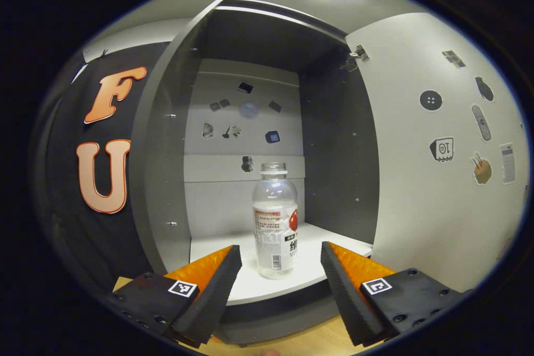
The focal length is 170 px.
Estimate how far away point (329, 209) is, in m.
0.405
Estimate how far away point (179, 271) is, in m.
0.081
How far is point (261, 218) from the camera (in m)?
0.204
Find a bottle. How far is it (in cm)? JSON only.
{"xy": [276, 195], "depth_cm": 20.7}
